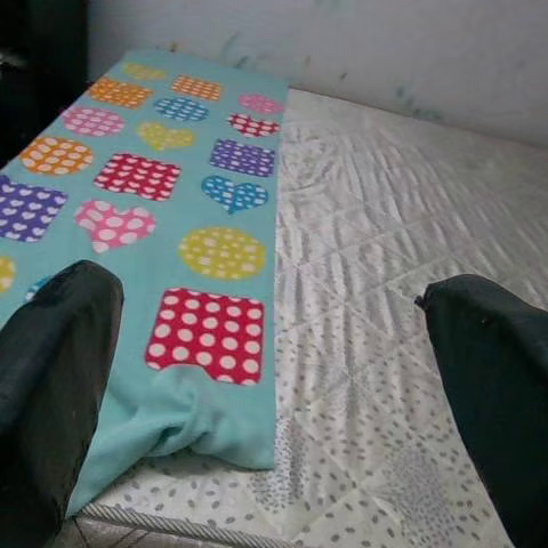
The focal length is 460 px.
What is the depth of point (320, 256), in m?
0.774
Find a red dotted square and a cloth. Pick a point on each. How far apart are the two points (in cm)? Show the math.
Red dotted square: at (210, 331), depth ≈ 59.1 cm
Cloth: at (114, 188), depth ≈ 81.2 cm
Offset across the image ≈ 28.6 cm
Depth offset = 81.2 − 59.1 = 22.1 cm
Straight-line distance = √(offset across the image² + depth offset²) = √(28.6² + 22.1²) = 36.1 cm
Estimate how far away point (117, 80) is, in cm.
118.5
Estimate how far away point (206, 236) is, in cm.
75.5
